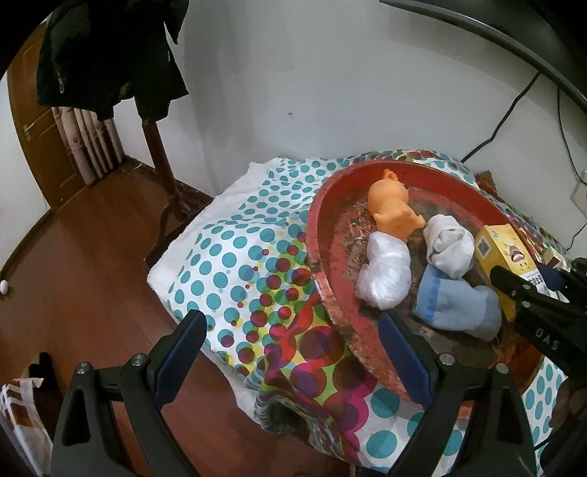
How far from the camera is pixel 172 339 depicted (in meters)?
0.08

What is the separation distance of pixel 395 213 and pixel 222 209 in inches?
15.21

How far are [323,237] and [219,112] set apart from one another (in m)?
0.71

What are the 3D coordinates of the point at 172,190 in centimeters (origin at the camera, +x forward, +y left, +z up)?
(83.4, 50.2, 24.5)

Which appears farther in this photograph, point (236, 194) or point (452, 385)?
point (236, 194)

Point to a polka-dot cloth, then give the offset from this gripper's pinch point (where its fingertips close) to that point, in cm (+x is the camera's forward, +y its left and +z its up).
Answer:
(234, 264), offset (21.1, 8.9, 1.1)

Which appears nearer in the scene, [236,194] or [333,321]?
[333,321]

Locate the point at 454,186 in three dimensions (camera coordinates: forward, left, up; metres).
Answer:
(0.276, -0.252, 0.097)

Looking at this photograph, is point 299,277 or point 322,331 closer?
point 322,331

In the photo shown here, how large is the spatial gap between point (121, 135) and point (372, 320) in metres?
2.48

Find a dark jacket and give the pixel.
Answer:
(106,51)

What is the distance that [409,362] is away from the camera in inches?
2.80

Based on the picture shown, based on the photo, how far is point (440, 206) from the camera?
0.917 feet

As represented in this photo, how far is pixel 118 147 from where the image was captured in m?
1.57

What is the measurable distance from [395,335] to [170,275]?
38.1 centimetres

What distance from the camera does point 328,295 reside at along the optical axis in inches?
5.79

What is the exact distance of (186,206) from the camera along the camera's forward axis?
916 mm

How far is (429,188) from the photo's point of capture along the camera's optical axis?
29.8 cm

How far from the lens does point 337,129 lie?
0.49 meters
